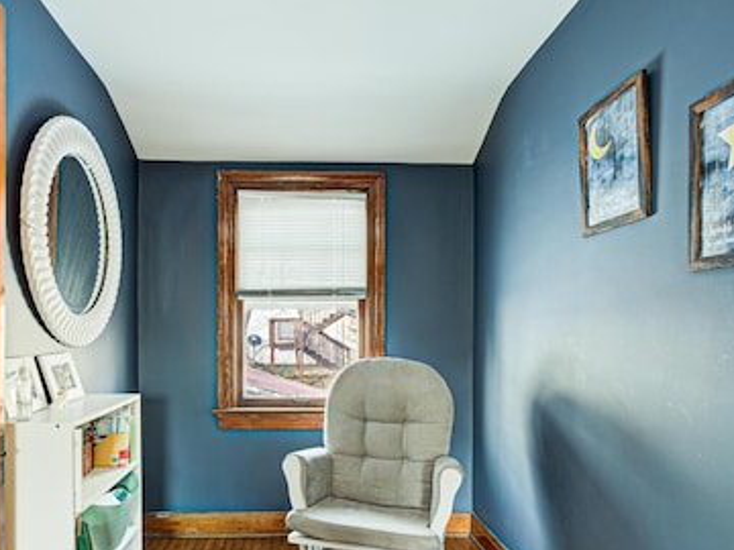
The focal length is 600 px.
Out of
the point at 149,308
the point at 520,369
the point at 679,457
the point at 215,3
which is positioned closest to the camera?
the point at 679,457

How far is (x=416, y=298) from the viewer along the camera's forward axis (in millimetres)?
3743

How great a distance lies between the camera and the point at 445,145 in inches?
145

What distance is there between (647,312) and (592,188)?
1.82 ft

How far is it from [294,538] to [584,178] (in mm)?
1851

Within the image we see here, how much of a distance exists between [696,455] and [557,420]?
873 millimetres

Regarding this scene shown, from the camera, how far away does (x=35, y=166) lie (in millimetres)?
2040

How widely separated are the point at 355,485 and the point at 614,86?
194cm

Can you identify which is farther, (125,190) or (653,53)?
(125,190)

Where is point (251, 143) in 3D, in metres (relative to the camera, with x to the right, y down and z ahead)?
(-0.68, -0.75, 3.52)

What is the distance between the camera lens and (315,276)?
12.1 ft

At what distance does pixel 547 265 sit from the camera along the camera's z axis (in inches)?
106

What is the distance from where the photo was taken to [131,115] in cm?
321

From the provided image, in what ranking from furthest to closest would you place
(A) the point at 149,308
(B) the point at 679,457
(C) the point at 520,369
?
(A) the point at 149,308 > (C) the point at 520,369 > (B) the point at 679,457

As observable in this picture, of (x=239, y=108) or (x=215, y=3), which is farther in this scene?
(x=239, y=108)

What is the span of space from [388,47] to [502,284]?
133cm

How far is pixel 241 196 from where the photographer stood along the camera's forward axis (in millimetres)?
3665

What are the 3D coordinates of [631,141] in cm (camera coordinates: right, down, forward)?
(82, -41, 205)

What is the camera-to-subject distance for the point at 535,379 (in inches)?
109

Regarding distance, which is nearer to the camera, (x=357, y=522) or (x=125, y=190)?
(x=357, y=522)

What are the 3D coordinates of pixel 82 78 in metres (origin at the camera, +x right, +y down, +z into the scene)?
(-1.28, -0.87, 2.67)

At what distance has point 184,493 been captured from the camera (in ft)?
11.2

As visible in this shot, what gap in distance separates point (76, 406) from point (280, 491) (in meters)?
1.69
